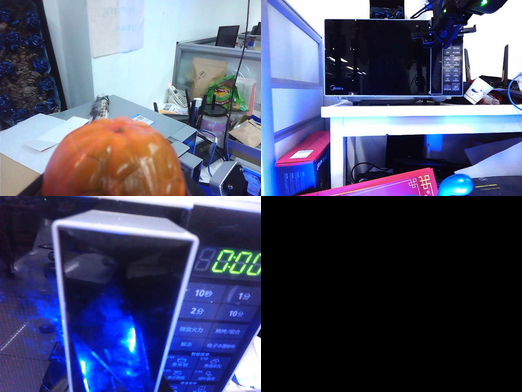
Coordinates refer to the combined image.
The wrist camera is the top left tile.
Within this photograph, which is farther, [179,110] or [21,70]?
[179,110]

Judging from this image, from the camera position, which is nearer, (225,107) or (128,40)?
(128,40)

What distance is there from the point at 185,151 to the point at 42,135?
1.014 feet

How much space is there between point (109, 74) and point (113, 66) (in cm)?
4.0

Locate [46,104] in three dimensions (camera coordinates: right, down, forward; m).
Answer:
(-0.294, 0.020, 0.620)

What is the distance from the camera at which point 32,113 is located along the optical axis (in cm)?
59.4

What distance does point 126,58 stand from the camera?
0.804 metres

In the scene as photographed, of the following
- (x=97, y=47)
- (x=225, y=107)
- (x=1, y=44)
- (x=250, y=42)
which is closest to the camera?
(x=1, y=44)

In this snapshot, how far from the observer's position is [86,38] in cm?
65.4

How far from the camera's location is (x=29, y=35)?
0.593 metres

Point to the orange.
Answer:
[114,159]

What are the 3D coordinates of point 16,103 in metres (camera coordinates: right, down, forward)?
(-0.361, 0.016, 0.574)

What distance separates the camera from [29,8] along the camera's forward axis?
57.9cm

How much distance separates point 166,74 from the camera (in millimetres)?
1109

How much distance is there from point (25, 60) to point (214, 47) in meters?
0.995

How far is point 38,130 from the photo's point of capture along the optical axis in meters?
0.429

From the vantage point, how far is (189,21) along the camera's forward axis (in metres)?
1.281

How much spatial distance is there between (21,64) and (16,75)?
3.8 cm
